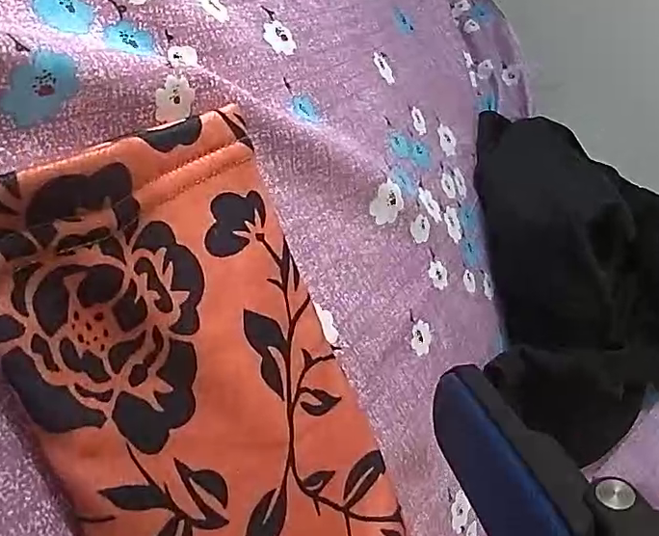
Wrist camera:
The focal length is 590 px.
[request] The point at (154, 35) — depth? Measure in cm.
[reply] Around 18.6 centimetres.
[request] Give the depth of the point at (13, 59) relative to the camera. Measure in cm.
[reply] Estimated at 12.3 centimetres.
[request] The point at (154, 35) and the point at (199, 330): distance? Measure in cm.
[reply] approx 10.3 centimetres
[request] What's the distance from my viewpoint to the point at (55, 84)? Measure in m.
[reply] The depth is 0.136 metres.
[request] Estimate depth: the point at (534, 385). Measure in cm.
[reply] About 36.3 centimetres.
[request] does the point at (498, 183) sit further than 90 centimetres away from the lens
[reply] Nope
